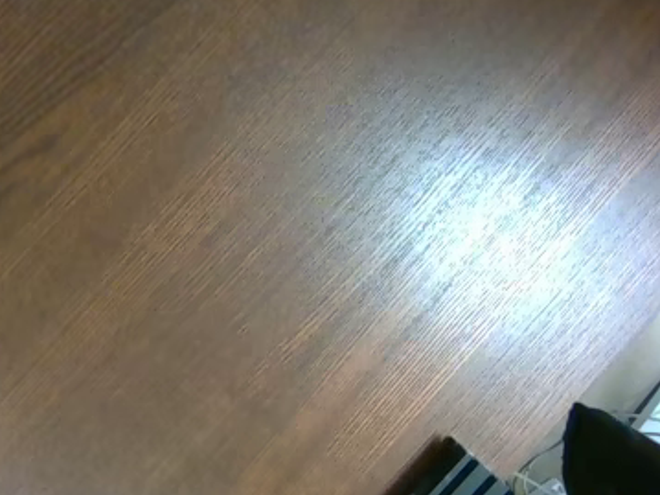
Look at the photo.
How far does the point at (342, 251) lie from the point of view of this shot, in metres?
About 0.376 m
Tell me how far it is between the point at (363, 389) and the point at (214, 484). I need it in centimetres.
About 11.5 cm
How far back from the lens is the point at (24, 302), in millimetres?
About 317 mm
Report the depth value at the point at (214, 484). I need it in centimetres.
About 38.2 cm
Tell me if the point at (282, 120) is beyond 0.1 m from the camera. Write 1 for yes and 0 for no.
1
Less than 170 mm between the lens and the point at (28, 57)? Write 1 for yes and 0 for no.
0
